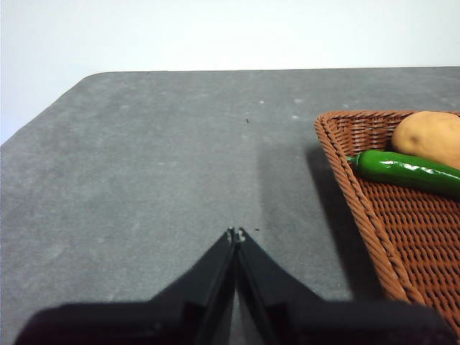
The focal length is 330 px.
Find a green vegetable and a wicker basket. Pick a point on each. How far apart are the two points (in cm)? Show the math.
Green vegetable: at (384, 167), depth ~ 33.7 cm
Wicker basket: at (407, 226), depth ~ 29.6 cm
Offset across the image ~ 5.4 cm
Depth offset = 33.7 - 29.6 = 4.1 cm
Total distance = sqrt(offset across the image**2 + depth offset**2) = sqrt(5.4**2 + 4.1**2) = 6.8 cm
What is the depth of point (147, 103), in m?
0.584
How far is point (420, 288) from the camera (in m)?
0.241
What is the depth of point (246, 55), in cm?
73.6
